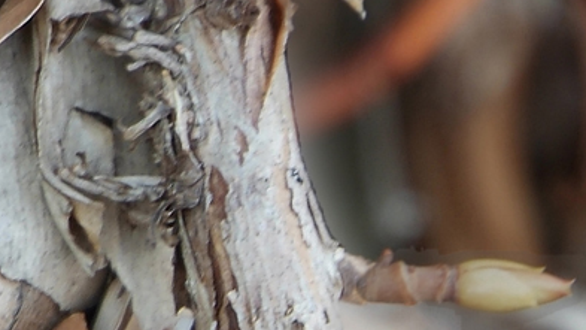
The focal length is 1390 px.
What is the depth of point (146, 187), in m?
0.13
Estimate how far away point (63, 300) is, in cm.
13.2
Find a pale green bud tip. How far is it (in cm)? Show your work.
Position in the image: (506, 285)
Opposite edges: (457, 282), (568, 288)
Apparent size = sqrt((568 - 457)^2 + (288 - 282)^2) = 111 px
Real size ≈ 1.1 cm
Distance from the camera = focal length * real size / apparent size = 1390 * 1.1 / 111 = 13.8 cm
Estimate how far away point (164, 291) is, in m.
0.13
